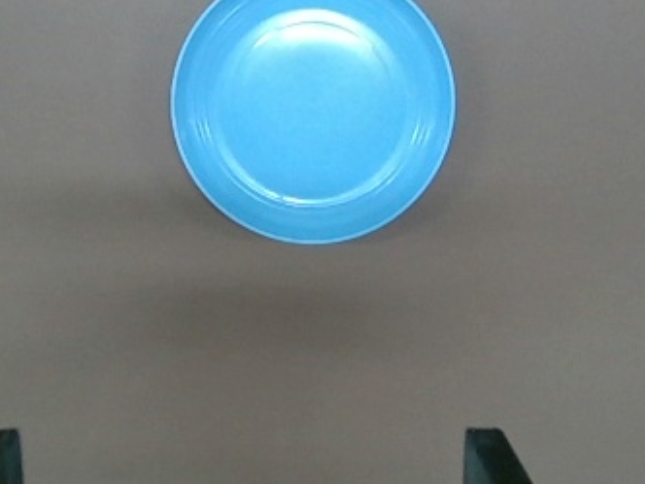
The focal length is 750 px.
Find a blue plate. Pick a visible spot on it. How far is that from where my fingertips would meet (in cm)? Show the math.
Where the fingertips would meet: at (245, 445), depth ≈ 16.4 cm
Blue plate: at (314, 80), depth ≈ 54.0 cm
Ahead = object depth - fingertip depth = 54.0 - 16.4 = 37.6 cm
Right of the fingertips ≈ 2.6 cm
Down from the fingertips ≈ -12.0 cm
Straight-line distance = √(ahead² + right² + down²) = √(37.6² + 2.6² + (-12.0)²) = 39.6 cm
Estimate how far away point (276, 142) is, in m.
0.545
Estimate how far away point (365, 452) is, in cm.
58.8
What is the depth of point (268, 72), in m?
0.538
